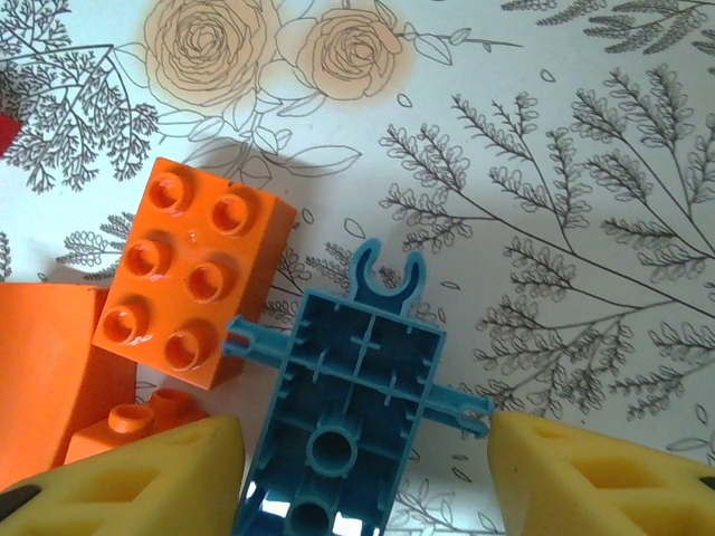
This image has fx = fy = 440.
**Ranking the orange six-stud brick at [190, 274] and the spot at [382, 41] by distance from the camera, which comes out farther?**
spot at [382, 41]

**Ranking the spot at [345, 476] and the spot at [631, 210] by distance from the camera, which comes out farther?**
spot at [631, 210]

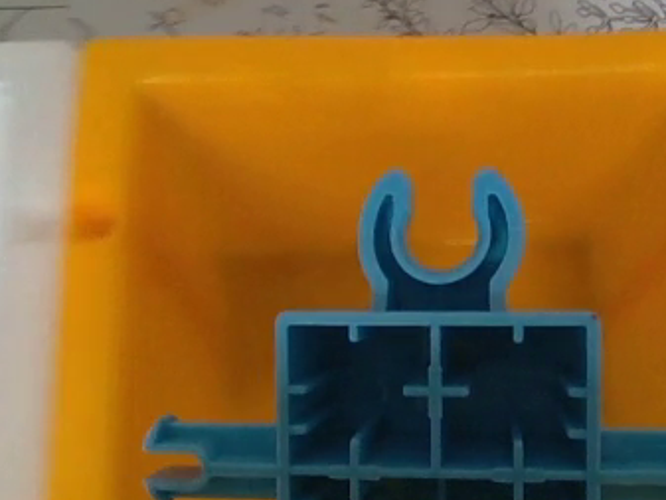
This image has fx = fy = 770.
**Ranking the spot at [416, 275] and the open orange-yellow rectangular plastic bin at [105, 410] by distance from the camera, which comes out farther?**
open orange-yellow rectangular plastic bin at [105, 410]

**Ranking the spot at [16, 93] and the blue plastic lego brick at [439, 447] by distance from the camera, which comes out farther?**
spot at [16, 93]

